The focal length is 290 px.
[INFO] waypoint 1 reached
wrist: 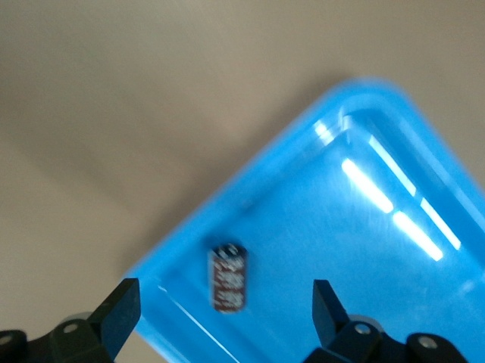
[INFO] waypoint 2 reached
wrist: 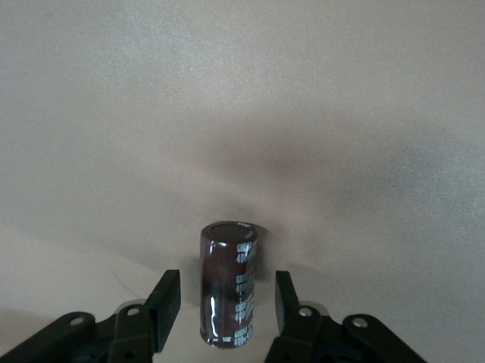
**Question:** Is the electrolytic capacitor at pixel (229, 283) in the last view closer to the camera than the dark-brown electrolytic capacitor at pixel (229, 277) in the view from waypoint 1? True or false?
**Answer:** True.

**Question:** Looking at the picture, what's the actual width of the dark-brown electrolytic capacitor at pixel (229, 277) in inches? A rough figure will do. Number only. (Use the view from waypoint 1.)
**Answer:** 1

